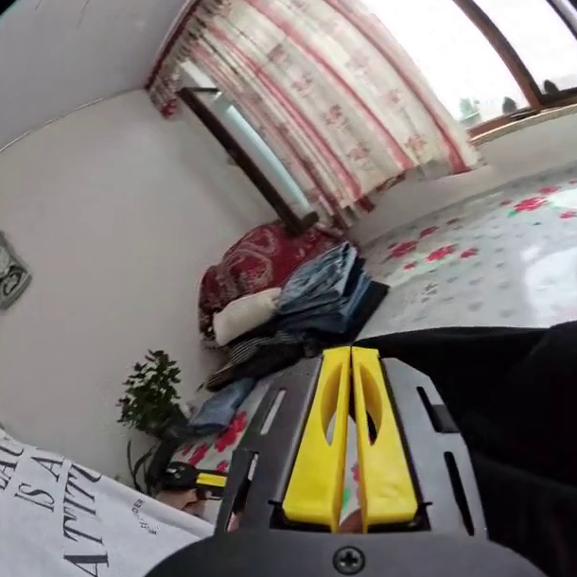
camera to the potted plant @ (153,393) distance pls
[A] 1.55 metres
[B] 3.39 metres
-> [A]
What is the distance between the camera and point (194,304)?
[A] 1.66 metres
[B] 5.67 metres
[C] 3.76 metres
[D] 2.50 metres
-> [D]
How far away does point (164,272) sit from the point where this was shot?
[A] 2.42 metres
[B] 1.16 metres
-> [A]
